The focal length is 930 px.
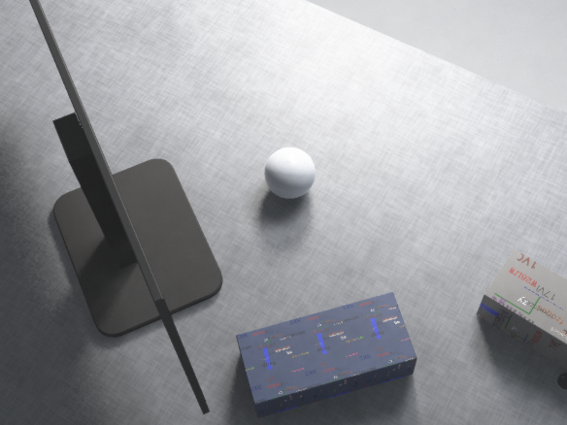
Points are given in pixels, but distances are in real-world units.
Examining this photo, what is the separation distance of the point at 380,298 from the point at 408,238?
13.1 cm

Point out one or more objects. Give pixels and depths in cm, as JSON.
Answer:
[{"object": "box", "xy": [326, 354], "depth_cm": 107.2}, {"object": "monitor", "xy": [150, 213], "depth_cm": 122.3}]

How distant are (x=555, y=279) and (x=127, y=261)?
0.525 meters

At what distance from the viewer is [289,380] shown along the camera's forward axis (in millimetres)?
1059

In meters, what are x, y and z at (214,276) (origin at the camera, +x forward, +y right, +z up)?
(1.178, -0.088, -0.081)

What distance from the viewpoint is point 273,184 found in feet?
3.922

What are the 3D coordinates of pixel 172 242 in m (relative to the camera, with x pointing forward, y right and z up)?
(1.203, -0.144, -0.038)

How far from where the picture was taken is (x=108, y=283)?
3.868 feet

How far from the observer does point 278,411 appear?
3.611 feet

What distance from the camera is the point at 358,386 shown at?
1101 millimetres

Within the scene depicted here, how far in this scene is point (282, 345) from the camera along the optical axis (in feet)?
3.540

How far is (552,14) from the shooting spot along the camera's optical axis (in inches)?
90.75

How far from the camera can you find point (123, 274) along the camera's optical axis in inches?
46.63
